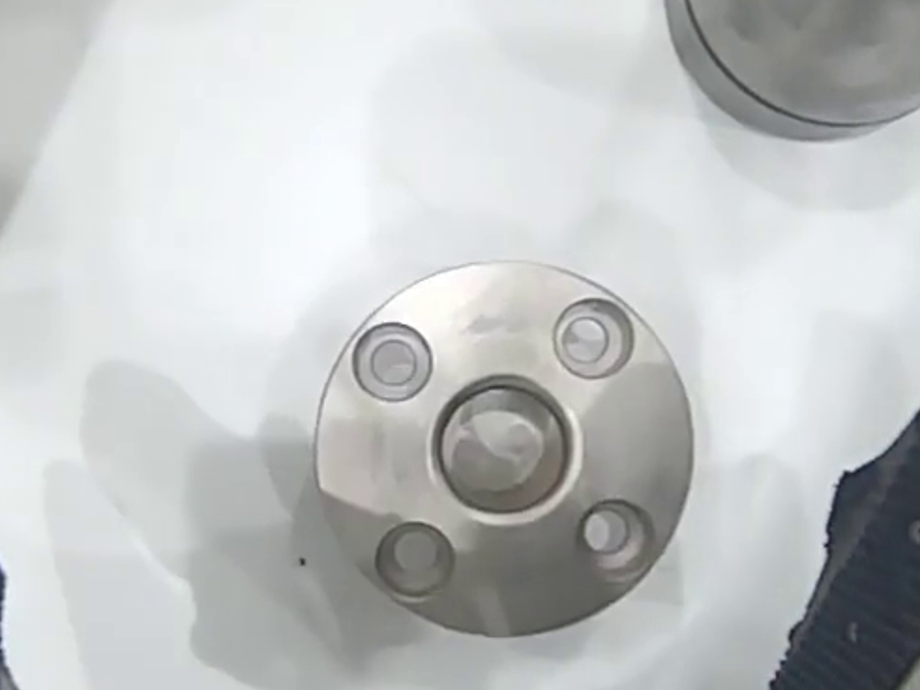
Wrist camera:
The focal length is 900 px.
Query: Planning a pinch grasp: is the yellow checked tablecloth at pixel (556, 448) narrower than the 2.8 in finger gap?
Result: no yellow checked tablecloth in this image
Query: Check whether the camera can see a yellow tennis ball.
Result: no
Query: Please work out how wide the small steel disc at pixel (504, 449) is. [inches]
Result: 2.2
